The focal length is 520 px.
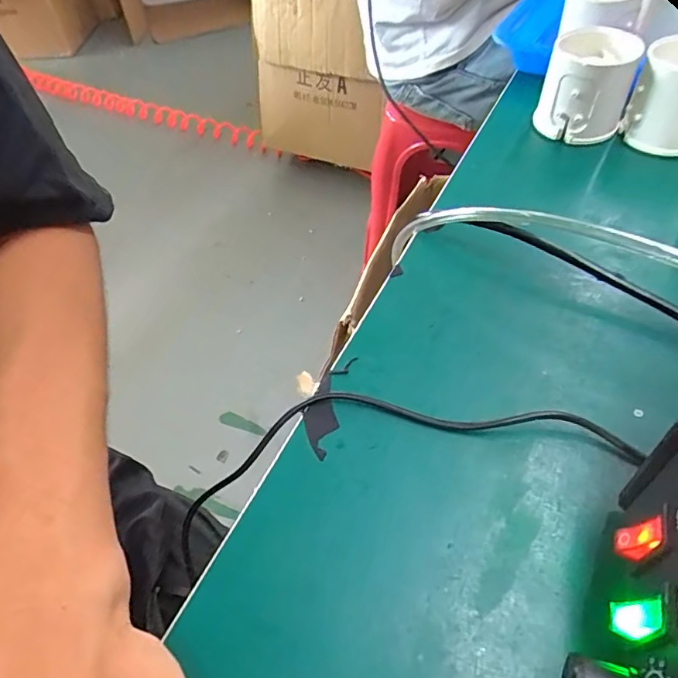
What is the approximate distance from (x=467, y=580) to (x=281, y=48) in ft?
4.62

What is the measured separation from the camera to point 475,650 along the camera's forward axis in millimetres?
175

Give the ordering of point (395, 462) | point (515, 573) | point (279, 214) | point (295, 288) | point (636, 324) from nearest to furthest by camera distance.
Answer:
point (515, 573)
point (395, 462)
point (636, 324)
point (295, 288)
point (279, 214)

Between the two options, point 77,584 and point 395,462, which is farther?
point 395,462

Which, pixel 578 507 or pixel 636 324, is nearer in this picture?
pixel 578 507

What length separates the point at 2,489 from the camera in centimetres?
19.1

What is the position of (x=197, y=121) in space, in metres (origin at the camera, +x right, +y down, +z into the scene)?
(-0.470, -0.722, 1.746)

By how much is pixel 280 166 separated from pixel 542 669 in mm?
1631

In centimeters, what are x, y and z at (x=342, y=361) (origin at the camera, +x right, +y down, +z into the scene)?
(0.2, 1.1, 25.5)

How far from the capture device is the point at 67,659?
15.7 cm

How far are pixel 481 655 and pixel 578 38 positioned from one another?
0.36m

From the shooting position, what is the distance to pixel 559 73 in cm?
34.1

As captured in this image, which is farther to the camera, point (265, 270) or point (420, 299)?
point (265, 270)

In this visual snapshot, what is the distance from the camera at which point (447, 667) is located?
0.567ft

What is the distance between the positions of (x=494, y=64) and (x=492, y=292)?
699 mm

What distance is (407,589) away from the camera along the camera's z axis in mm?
189

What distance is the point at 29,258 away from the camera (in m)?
0.26

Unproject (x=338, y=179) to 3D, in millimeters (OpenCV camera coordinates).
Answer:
(-1, -487, 1600)

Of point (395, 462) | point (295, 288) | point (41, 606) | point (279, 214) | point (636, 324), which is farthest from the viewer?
point (279, 214)

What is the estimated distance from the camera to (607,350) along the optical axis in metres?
0.25

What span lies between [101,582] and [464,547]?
0.13 m

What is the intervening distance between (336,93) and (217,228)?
48.5 cm

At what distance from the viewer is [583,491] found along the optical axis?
0.21 meters
